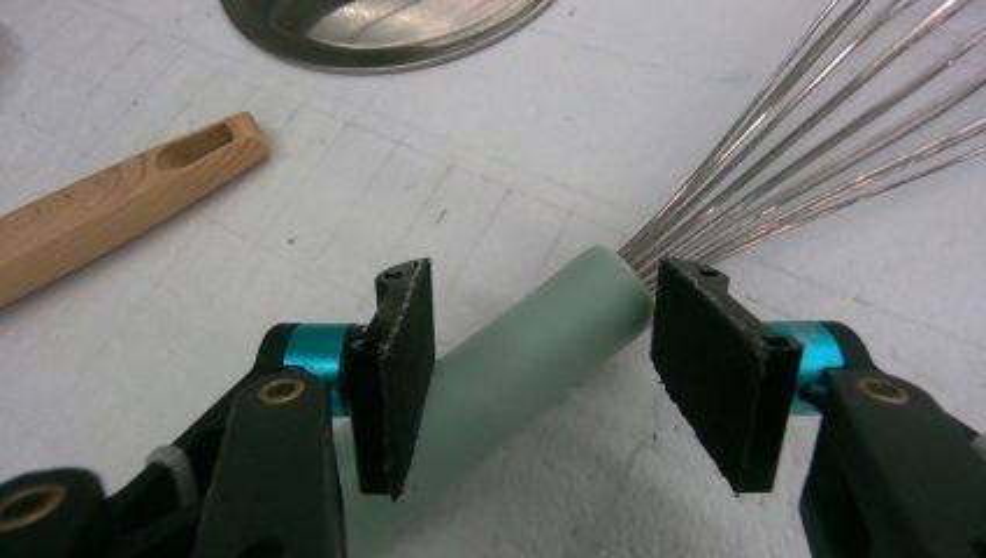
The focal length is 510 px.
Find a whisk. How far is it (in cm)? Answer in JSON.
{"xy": [803, 159], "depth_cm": 13.3}
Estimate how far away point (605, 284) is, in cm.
9.7
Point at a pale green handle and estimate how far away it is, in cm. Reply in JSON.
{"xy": [508, 373], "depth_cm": 9.7}
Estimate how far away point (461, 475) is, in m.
0.11
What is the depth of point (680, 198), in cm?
13.4
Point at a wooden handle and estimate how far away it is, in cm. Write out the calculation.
Location: (87, 217)
Edge pixels: (106, 170), (138, 232)
Size in pixels = √((138 − 106)² + (232 − 170)²) = 70 px
True size ≈ 1.9 cm
Depth = focal length × true size ÷ size in pixels = 510 × 1.9 ÷ 70 = 13.8 cm
